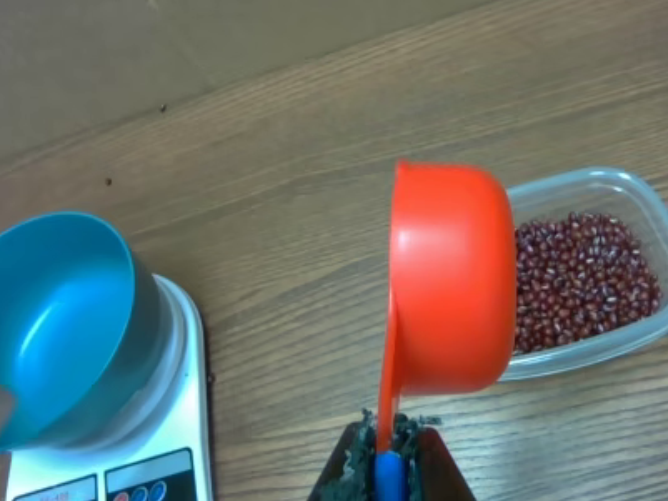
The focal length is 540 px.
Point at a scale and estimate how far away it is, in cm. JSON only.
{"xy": [114, 490], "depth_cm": 37.4}
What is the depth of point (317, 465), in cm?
37.4
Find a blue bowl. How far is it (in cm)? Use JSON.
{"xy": [42, 315], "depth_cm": 42.4}
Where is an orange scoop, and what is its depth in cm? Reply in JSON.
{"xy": [450, 330], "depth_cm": 9.3}
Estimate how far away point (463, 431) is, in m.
0.363
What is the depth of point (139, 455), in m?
0.380
